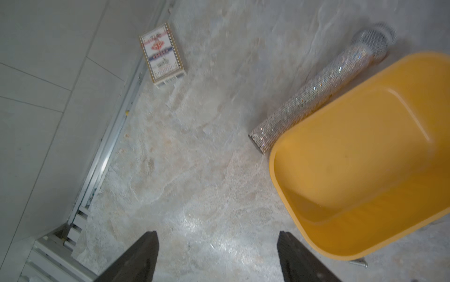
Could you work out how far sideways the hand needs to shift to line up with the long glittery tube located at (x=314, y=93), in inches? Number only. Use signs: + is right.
+5.5
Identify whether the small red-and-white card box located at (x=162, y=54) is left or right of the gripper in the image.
left
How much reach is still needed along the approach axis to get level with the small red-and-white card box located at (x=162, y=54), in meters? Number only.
0.247
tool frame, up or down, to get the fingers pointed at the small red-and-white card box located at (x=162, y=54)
up
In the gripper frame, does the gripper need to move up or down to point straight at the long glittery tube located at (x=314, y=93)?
up
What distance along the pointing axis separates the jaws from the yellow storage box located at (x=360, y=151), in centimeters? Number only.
15.1
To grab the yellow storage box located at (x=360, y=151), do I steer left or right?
right
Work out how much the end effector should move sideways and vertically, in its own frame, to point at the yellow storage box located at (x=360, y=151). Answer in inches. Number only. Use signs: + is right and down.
(+8.6, +1.0)
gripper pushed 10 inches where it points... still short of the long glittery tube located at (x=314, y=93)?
No.
